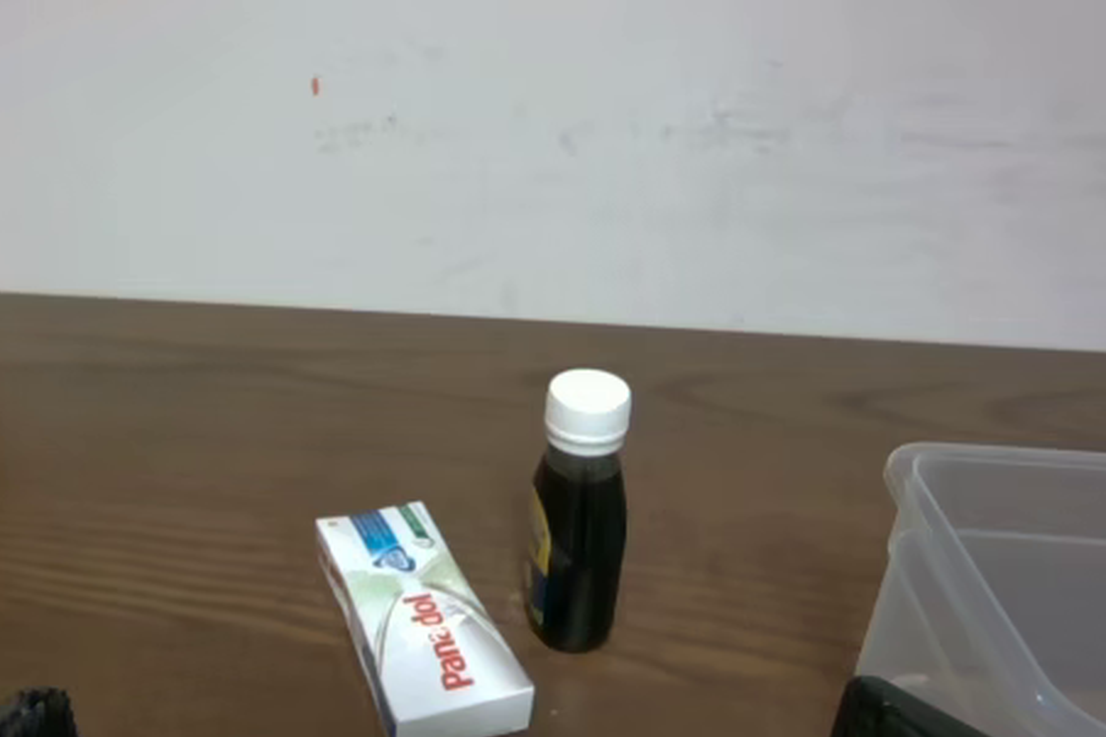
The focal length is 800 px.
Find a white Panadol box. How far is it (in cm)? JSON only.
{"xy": [449, 684], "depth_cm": 27.3}
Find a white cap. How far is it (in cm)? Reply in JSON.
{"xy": [590, 392], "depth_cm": 27.7}
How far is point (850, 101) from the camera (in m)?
0.48
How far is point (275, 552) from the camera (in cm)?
37.8
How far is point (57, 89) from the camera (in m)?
0.55
